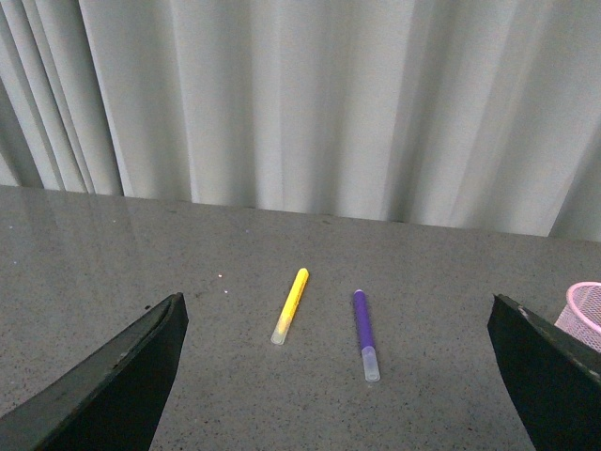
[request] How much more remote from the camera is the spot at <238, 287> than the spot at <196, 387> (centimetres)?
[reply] 13.3 centimeters.
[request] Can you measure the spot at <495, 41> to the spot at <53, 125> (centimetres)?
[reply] 72.2 centimeters.
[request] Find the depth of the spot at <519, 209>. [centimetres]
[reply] 65.9 centimeters.
